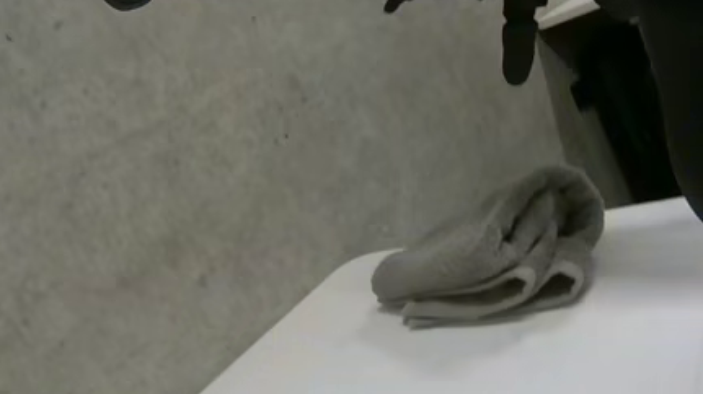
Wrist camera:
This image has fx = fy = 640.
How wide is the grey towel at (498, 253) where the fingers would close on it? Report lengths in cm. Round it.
About 10 centimetres.
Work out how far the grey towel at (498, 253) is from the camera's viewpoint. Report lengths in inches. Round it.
I'd say 22 inches.
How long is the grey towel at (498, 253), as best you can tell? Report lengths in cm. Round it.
23 centimetres or so.
